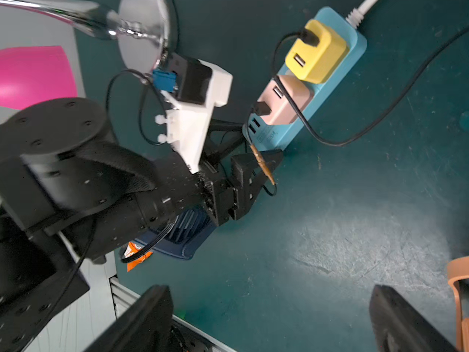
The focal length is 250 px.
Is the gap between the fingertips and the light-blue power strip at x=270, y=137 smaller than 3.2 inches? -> No
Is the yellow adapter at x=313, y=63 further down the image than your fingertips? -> No
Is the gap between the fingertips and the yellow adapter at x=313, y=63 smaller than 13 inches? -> Yes
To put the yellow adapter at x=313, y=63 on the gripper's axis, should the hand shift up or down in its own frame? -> Up
